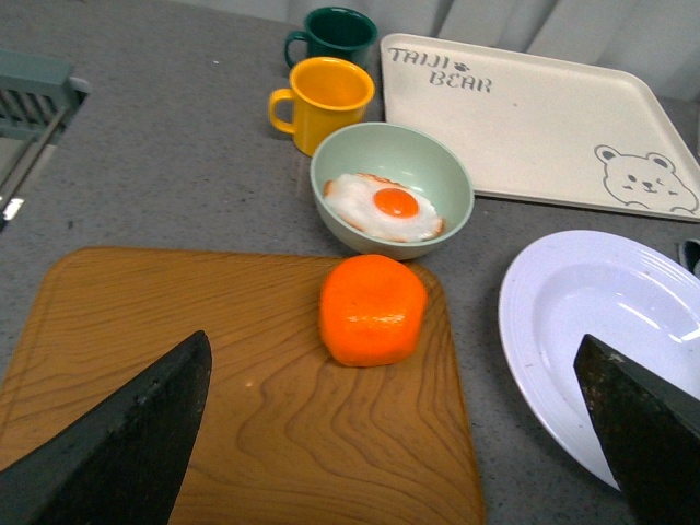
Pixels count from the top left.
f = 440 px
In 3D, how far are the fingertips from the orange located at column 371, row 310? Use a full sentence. The straight-line distance between the gripper tips and the orange located at column 371, row 310 is 16.5 centimetres.
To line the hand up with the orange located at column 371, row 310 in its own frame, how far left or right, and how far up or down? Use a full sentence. To line the gripper up with the orange located at column 371, row 310 in its own frame, it should move 0.3 centimetres to the right and 8.8 centimetres down.
